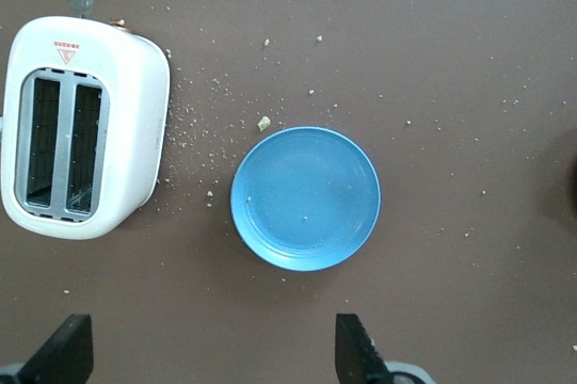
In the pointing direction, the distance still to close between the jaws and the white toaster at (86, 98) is 26.0cm.
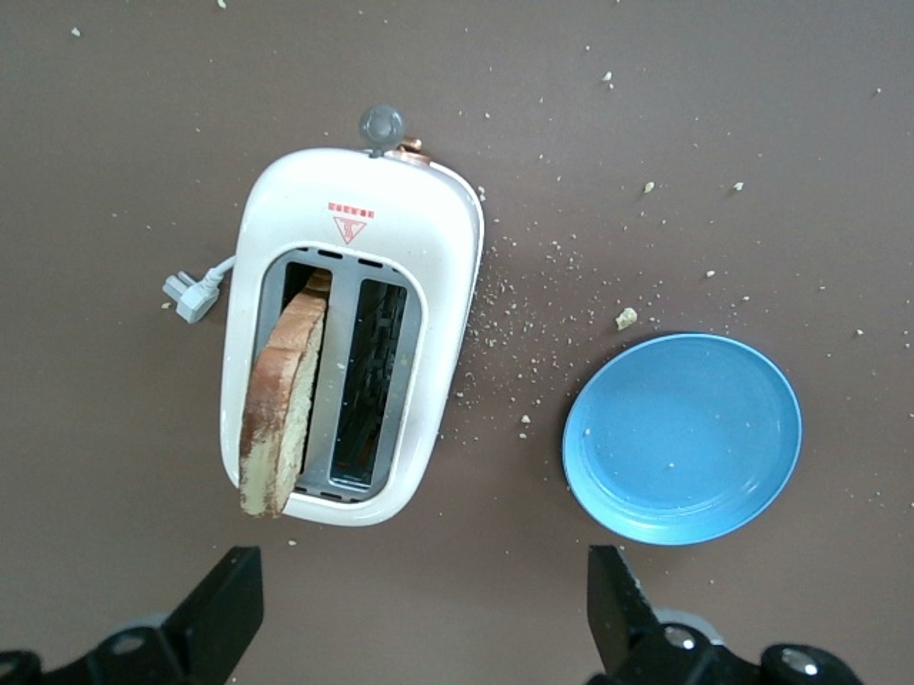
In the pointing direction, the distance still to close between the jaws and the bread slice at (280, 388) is 8.3cm.
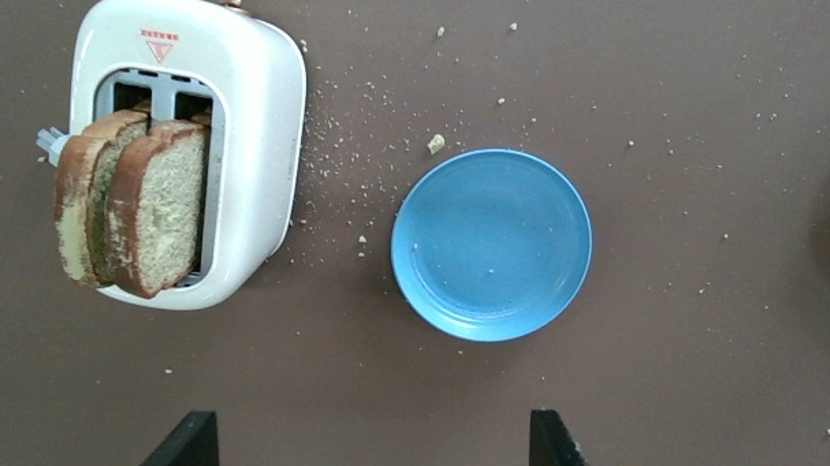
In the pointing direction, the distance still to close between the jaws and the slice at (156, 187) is 15.4cm.
